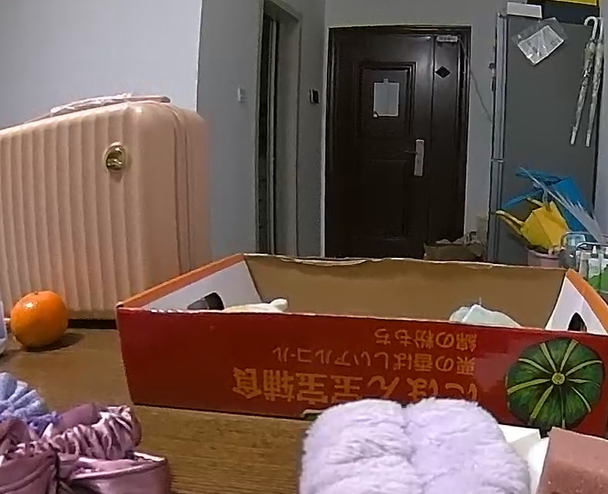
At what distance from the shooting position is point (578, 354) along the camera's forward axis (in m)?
0.300

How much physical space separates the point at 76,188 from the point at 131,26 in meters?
2.695

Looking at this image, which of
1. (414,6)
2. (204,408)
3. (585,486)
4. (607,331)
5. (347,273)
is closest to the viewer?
(585,486)

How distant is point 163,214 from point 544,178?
2.406m

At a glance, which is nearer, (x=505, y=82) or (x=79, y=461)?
(x=79, y=461)

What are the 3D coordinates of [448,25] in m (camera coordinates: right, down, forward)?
(1.121, -1.939, 4.578)

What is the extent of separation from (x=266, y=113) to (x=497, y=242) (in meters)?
1.869

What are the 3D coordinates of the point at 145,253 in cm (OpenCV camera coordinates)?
(-16.4, 0.1, 58.4)

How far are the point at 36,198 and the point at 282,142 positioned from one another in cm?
372.4

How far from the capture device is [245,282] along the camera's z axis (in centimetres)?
58.4

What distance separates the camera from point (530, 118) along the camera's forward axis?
2.866 metres

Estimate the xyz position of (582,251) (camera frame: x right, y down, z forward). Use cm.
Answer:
(95.9, -1.8, 185.4)

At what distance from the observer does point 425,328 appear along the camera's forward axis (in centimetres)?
32.4

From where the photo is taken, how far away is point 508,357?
0.312 m

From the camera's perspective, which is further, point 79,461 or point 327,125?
point 327,125

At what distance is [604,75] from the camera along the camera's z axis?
2.626 meters

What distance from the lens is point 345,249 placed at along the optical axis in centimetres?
508.7

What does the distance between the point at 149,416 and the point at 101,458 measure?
120mm

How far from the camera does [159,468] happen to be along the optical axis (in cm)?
24.9

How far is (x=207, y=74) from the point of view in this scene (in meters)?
2.974

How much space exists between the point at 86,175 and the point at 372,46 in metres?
4.589

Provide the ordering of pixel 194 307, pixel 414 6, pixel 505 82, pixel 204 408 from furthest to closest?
1. pixel 414 6
2. pixel 505 82
3. pixel 194 307
4. pixel 204 408

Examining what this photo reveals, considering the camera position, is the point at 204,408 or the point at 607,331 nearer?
the point at 607,331
